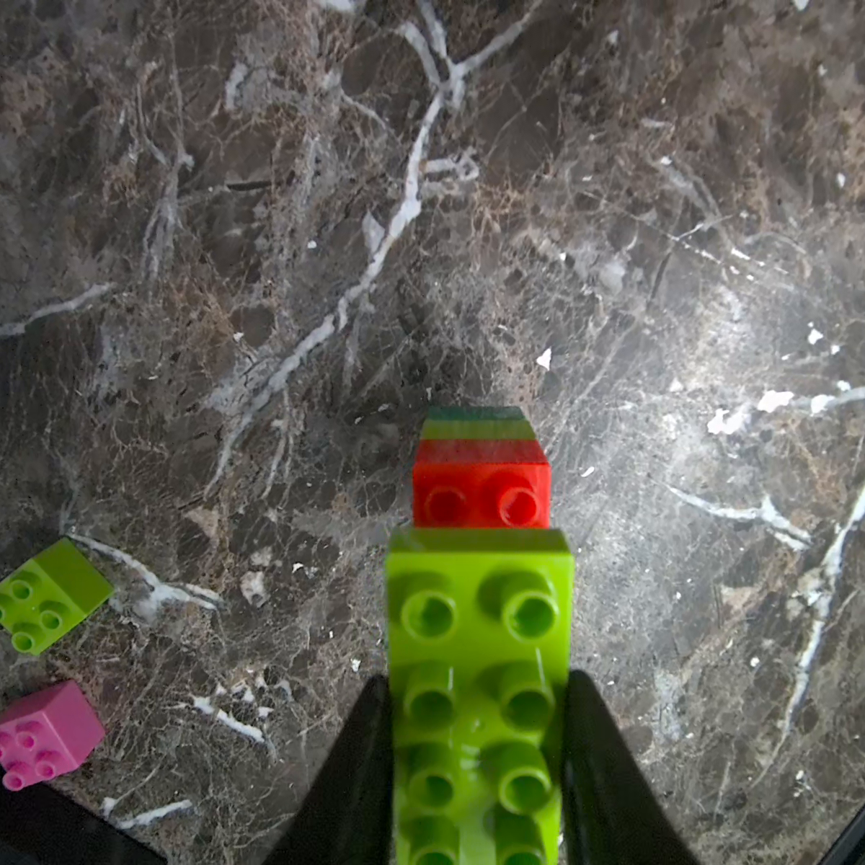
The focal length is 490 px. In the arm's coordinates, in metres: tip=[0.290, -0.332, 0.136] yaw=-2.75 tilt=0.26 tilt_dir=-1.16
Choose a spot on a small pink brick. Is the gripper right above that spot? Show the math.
Small pink brick: at (43, 737)
Spot straight below the gripper: (467, 694)
Offset right in the image ≈ -0.189 m
Offset up in the image ≈ -0.105 m
Image right, in the arm's axes = (cos(yaw), sin(yaw)) = (cos(-2.75), sin(-2.75)) = (-0.924, -0.382)
Image up, in the arm's axes = (-sin(yaw), cos(yaw)) = (0.382, -0.924)
Move = offset right × image right + offset up × image up = -0.189 × (-0.924, -0.382) + (-0.105) × (0.382, -0.924) = (0.135, 0.169) m
Target = tip + move = (0.290, -0.332) + (0.135, 0.169) = (0.425, -0.163) m
Distance to move = √(0.135² + 0.169²) = 0.216 m
Lined up (within 0.02 m)? 0.216 ≥ 0.02, so no
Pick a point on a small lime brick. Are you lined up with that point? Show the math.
Small lime brick: at (53, 590)
Spot straight below the gripper: (467, 694)
Offset right in the image ≈ -0.171 m
Offset up in the image ≈ -0.037 m (measured parallel to the ground, though from here the point appears above the landing spot)
Image right, in the arm's axes = (cos(yaw), sin(yaw)) = (cos(-2.75), sin(-2.75)) = (-0.924, -0.382)
Image up, in the arm's axes = (-sin(yaw), cos(yaw)) = (0.382, -0.924)
Move = offset right × image right + offset up × image up = -0.171 × (-0.924, -0.382) + (-0.037) × (0.382, -0.924) = (0.144, 0.100) m
Target = tip + move = (0.290, -0.332) + (0.144, 0.100) = (0.434, -0.232) m
Distance to move = √(0.144² + 0.100²) = 0.175 m
Lined up (within 0.02 m)? 0.175 ≥ 0.02, so no
